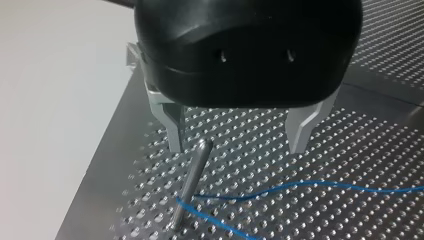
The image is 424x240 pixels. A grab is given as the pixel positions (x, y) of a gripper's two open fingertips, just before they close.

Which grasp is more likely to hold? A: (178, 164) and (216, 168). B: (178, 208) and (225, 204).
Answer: A

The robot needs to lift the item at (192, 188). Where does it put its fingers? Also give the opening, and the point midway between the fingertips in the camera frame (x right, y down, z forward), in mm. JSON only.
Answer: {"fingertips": [[176, 176], [220, 175]], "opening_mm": 35, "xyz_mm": [-12, 35, 229]}

